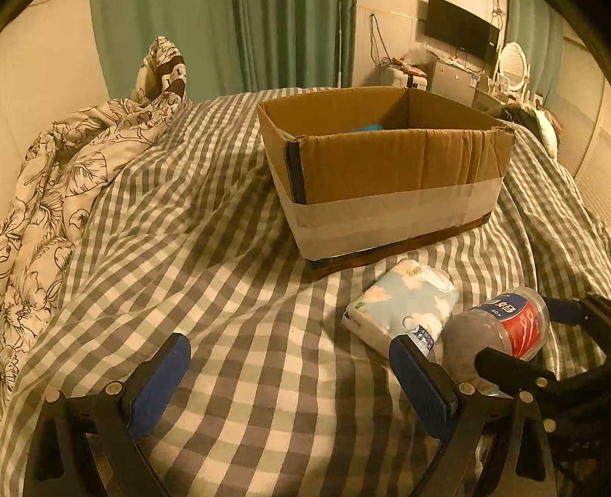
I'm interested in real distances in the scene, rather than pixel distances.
est. distance the spot at pixel (366, 85) to the spot at pixel (369, 75):
9.9 cm
est. distance the spot at pixel (299, 56) to the spot at pixel (184, 455):
233.1 cm
est. distance the spot at pixel (193, 221) to the spot at pixel (190, 296):
12.8 cm
the spot at pixel (184, 455) depth:
6.0 cm
the spot at pixel (369, 75) distance to camera:
169.8 cm
viewer distance to the spot at pixel (299, 56):
164.5 cm
more remote of the spot at pixel (159, 344) and the spot at pixel (193, 221):
the spot at pixel (193, 221)
